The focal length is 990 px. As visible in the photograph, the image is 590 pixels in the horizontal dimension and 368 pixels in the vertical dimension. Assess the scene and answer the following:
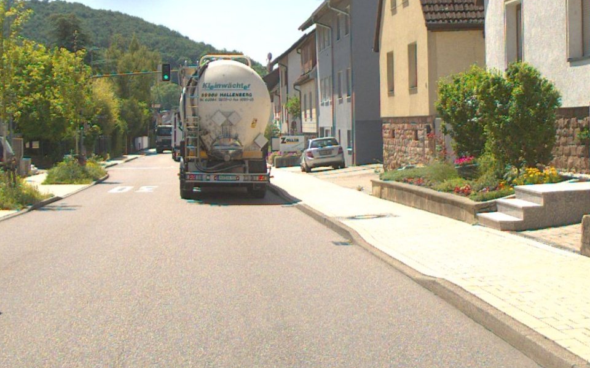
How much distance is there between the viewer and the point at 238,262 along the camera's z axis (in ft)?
42.0

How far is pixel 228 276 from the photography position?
11400mm

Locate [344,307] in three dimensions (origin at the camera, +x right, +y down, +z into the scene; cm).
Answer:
(46, 108, 919)

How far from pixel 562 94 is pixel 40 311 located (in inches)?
418

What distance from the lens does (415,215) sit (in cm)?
1826

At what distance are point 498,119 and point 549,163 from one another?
253 centimetres

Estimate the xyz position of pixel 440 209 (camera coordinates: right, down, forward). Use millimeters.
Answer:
(2677, 440, 18246)

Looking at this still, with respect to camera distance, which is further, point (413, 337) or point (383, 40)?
point (383, 40)

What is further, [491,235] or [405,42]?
[405,42]

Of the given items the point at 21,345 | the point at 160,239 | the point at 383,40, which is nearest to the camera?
the point at 21,345

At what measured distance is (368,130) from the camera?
44.4m

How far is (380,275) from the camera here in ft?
37.7

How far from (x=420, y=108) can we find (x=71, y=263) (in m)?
19.4

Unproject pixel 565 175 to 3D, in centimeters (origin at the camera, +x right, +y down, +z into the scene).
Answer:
(452, -13, 1655)

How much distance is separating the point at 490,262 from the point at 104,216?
39.4 feet

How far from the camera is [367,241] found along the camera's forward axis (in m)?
15.3

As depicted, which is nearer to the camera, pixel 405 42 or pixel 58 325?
pixel 58 325

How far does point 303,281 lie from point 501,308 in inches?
124

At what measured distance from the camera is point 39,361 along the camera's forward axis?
6983 mm

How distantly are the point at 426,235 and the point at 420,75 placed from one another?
16.0 metres

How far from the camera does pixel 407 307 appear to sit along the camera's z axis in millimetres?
9264

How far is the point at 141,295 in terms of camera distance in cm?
991

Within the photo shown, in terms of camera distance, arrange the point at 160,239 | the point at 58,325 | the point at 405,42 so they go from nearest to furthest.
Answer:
the point at 58,325 < the point at 160,239 < the point at 405,42
